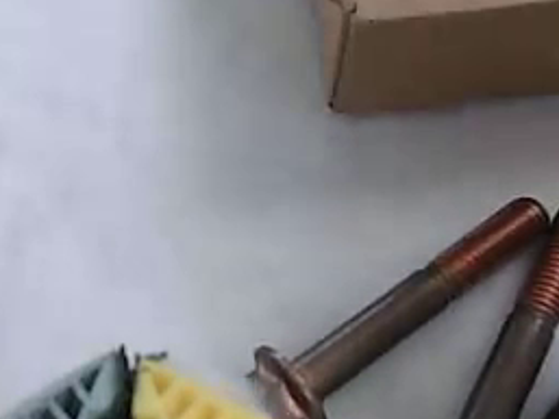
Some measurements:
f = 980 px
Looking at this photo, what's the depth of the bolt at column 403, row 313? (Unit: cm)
Its depth is about 20.4 centimeters.

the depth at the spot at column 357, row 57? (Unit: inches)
Around 8.0 inches.

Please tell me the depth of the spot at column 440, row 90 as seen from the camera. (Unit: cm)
Maybe 22.3 centimeters.

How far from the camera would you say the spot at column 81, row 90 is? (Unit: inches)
That's 9.0 inches.

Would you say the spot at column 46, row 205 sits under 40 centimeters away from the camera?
yes

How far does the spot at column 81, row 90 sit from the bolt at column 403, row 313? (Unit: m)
Close to 0.091 meters.

